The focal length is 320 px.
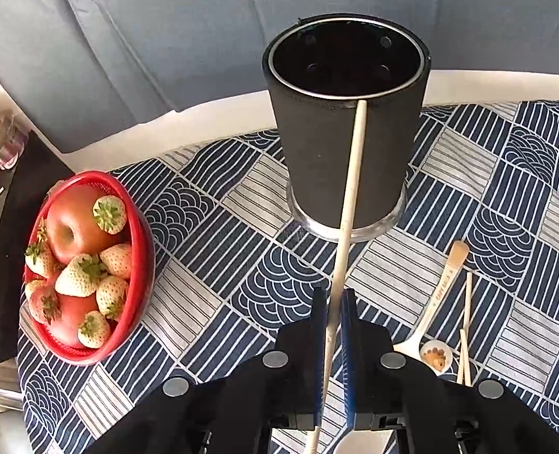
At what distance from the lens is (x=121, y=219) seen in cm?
23.9

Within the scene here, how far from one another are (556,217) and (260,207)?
0.32 m

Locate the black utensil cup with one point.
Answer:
(345,130)

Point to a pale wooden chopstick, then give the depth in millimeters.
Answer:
(349, 203), 138 millimeters

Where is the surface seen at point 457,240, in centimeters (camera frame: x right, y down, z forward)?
(16.4, 1.3, 26.3)

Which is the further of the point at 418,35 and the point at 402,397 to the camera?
the point at 418,35

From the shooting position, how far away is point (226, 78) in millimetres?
364

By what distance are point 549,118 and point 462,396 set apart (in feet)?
1.41

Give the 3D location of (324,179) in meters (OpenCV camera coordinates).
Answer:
(0.032, -0.034, 0.224)

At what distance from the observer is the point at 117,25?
267 mm

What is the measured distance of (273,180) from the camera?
32.9 centimetres

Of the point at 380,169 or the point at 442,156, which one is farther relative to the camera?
the point at 442,156

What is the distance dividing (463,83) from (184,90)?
0.37 meters

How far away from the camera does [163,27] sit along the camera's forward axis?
0.28 m

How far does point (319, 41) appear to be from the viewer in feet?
0.68

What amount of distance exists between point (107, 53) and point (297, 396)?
0.40 metres

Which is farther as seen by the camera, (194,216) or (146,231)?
(194,216)

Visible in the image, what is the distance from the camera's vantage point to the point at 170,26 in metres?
0.28

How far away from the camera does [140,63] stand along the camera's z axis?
0.32 meters
